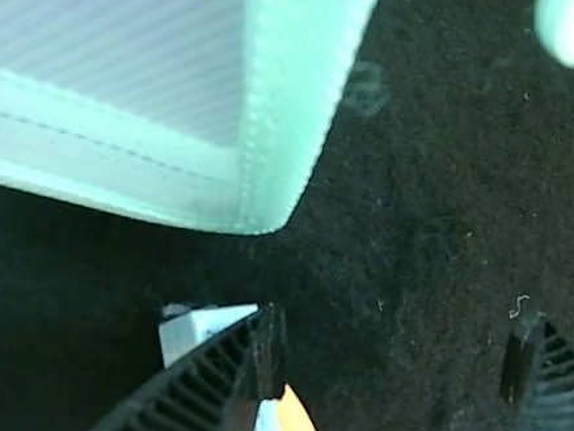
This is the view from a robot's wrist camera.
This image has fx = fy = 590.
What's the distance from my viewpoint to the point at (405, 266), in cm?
16.3 centimeters
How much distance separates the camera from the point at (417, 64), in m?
0.182 meters
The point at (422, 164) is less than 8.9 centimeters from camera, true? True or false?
false
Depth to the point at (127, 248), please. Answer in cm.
14.8 centimeters
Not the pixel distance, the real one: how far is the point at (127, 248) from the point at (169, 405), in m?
0.058 meters
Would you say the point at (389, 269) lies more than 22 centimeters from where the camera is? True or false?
false
